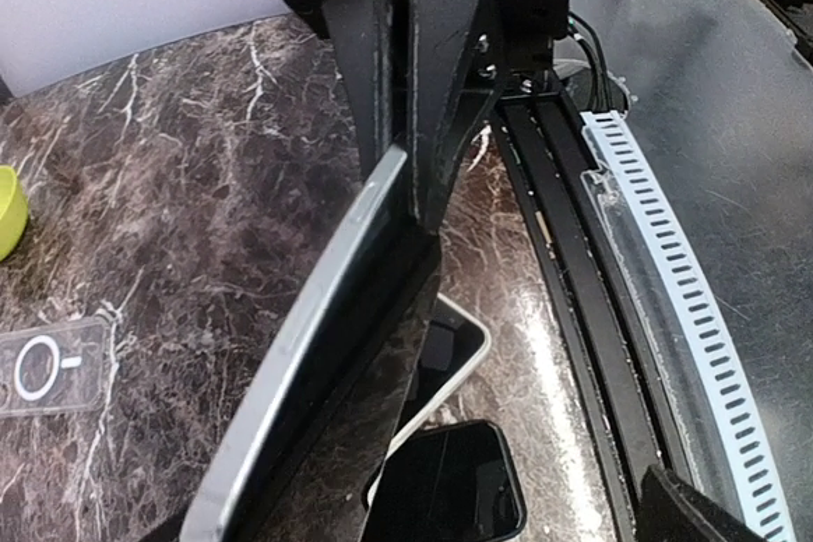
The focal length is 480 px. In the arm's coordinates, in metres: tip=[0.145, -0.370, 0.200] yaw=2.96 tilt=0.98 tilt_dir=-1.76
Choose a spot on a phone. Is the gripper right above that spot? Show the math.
Phone: at (449, 497)
Going straight down, the gripper lands at: (442, 519)
Gap right in the image ≈ 0.004 m
Gap up in the image ≈ 0.013 m
Image right, in the arm's axes = (cos(yaw), sin(yaw)) = (cos(2.96), sin(2.96)) = (-0.984, 0.181)
Image up, in the arm's axes = (-sin(yaw), cos(yaw)) = (-0.181, -0.984)
Move = gap right · image right + gap up · image up = 0.004 · (-0.984, 0.181) + 0.013 · (-0.181, -0.984) = (-0.006, -0.012) m
New position = tip + move = (0.145, -0.370) + (-0.006, -0.012) = (0.139, -0.382) m
Distance to move = √((-0.006)² + (-0.012)²) = 0.013 m
Lined up (within 0.02 m)? 0.013 < 0.02, so yes
